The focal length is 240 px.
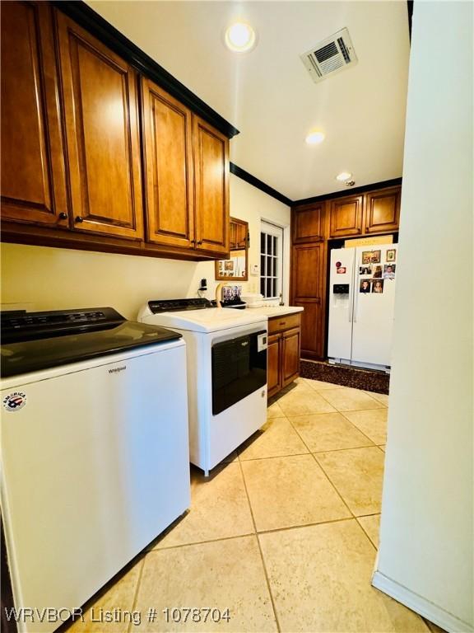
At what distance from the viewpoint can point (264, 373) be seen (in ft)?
6.24

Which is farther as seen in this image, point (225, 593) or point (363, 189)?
point (363, 189)

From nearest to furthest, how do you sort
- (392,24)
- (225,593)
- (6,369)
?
(6,369) < (225,593) < (392,24)

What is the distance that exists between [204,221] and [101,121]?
2.65 feet

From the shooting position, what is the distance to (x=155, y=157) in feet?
4.85

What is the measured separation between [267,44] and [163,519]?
8.10 feet

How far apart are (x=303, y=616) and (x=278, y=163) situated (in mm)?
3222

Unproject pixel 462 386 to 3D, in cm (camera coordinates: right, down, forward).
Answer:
(69, 21, 74)

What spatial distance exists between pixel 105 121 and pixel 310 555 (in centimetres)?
230

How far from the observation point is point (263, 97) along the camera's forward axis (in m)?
1.67

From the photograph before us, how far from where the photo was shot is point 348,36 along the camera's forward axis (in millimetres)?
1257

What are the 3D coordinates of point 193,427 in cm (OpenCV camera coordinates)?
(-27, 68, 148)

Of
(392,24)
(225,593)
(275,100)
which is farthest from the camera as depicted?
(275,100)

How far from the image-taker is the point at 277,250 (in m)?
3.84

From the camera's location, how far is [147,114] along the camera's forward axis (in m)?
1.41

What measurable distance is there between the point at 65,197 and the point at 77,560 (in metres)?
1.45

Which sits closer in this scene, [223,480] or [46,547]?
[46,547]

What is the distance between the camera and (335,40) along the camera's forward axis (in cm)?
128

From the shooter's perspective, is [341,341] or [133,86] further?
[341,341]

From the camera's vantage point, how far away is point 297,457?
1.70 meters

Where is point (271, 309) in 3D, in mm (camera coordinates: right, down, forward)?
(374, -75, 2578)

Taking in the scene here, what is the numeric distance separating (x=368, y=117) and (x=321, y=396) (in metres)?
2.53

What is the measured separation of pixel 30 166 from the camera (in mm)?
1002
